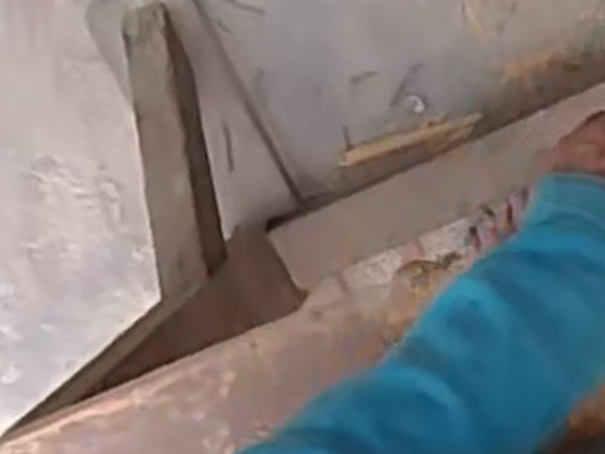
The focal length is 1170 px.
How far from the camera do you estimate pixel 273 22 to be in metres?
1.274

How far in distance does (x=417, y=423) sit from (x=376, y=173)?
90.2cm

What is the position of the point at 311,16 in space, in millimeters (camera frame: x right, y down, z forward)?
(10, -225, 1273)

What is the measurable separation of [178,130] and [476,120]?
1.018 feet

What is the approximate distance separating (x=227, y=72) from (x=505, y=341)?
91.9 cm

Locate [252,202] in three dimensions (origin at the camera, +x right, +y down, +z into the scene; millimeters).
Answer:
(-50, -26, 1285)

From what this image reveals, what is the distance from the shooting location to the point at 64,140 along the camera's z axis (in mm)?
1326

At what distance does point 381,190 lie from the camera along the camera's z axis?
1263 mm

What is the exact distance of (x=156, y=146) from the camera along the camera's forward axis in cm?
113.8

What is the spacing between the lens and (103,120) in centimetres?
130.7

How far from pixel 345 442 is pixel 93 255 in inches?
39.42

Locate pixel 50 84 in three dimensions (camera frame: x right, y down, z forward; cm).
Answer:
(-26.0, -15.2, 131.4)

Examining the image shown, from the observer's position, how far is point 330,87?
1.279 metres

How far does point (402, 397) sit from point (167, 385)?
0.714 feet

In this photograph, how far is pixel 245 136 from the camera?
1286 millimetres

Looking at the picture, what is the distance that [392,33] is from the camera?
1259 mm

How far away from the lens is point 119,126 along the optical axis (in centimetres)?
129.9
